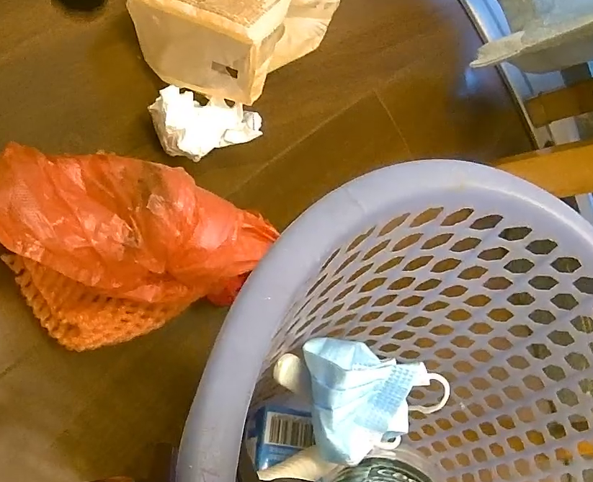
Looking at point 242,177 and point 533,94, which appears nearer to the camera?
point 242,177

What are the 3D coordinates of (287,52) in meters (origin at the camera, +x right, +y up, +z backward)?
(-0.003, 0.134, -0.371)

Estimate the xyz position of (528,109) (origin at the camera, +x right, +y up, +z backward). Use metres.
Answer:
(0.386, 0.225, -0.828)

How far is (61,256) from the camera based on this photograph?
0.203m

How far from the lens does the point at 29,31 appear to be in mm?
286

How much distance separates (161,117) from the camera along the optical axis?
0.312 metres

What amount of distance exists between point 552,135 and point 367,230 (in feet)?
2.750

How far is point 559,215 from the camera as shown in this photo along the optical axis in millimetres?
193

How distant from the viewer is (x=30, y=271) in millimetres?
241

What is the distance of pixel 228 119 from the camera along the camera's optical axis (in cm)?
33.3

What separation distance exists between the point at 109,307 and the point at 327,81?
0.982ft

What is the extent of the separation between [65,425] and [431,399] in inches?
7.67

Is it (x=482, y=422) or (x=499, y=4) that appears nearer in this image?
(x=482, y=422)

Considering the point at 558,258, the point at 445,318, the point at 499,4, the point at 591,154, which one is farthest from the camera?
the point at 499,4

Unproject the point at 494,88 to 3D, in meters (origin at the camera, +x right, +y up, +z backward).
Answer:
(0.301, 0.233, -0.762)

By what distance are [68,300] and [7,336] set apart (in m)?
0.038

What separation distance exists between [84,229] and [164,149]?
4.90 inches

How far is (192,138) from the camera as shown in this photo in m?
0.318

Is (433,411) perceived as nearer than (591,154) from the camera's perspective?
Yes

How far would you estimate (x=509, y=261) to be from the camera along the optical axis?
217mm

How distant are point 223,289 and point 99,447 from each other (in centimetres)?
11.5

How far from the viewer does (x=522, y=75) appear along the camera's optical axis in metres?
0.839

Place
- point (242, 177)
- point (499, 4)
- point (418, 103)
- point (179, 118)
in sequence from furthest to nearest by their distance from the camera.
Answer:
point (499, 4) > point (418, 103) > point (242, 177) > point (179, 118)
